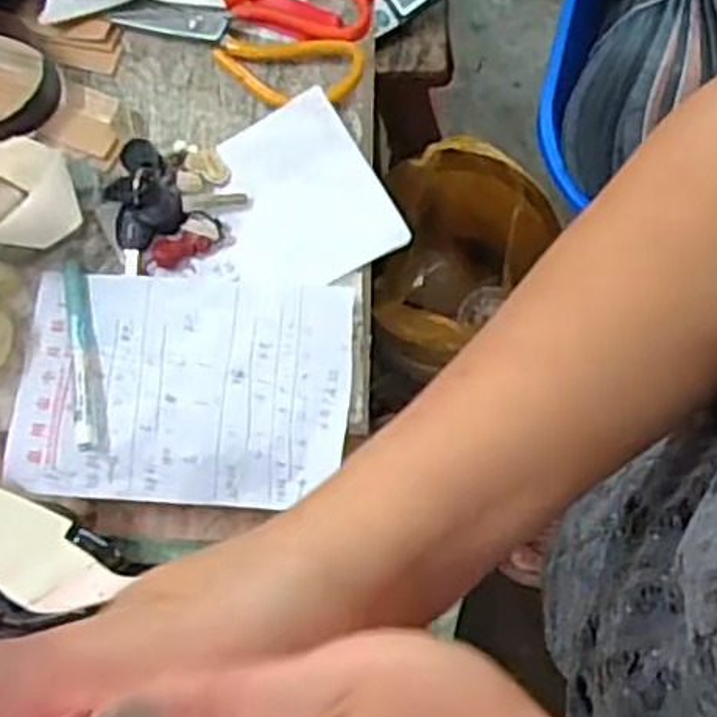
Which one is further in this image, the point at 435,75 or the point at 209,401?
the point at 435,75

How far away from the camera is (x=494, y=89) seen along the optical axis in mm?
1491

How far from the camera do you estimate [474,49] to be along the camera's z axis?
1.495m

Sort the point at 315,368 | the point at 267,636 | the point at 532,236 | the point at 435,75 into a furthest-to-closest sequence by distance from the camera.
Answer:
the point at 532,236, the point at 435,75, the point at 315,368, the point at 267,636

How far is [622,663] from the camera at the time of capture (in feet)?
1.031

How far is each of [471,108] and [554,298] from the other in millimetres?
1263

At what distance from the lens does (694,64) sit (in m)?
0.651

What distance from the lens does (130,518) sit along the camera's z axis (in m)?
0.643

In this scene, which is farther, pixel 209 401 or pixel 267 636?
pixel 209 401

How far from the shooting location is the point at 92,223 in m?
0.636

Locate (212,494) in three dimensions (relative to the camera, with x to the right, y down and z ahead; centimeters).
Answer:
(-9.2, 8.6, 59.9)

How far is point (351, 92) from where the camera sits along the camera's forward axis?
2.113ft

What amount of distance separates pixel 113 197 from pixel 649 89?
0.402m

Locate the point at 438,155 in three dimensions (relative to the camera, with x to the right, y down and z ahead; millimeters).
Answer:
(102, -258, 1140)

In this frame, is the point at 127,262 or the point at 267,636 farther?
the point at 127,262

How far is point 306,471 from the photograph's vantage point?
23.39 inches

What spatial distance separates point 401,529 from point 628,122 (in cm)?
51.6

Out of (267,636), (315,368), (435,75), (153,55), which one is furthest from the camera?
(435,75)

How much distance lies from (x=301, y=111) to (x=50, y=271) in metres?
0.201

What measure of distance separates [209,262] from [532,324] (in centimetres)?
37.0

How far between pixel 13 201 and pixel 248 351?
17.4 cm

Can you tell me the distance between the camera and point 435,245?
4.263 ft

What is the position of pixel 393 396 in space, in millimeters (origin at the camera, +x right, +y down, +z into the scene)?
(52, 54, 1326)
